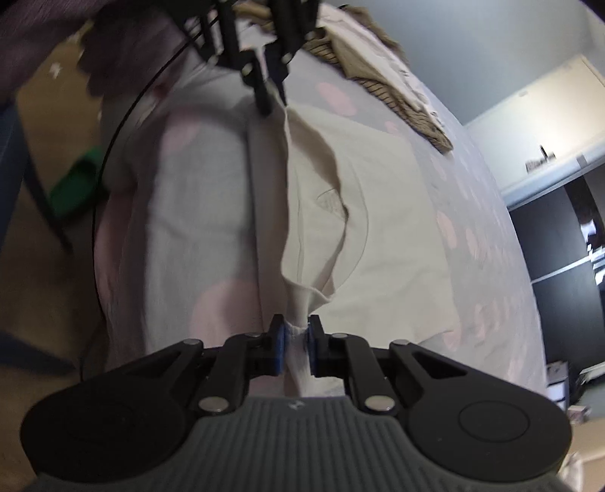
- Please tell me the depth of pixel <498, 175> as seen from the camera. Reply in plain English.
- The camera sees pixel <498, 175> at a depth of 207 centimetres.
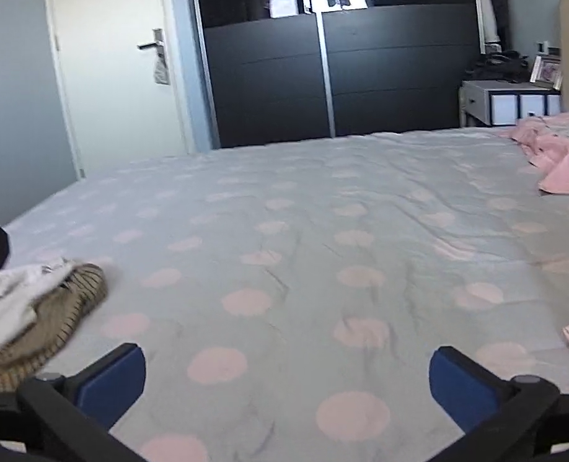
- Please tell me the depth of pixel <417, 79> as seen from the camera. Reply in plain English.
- The camera sees pixel <417, 79> at a depth of 239 centimetres.
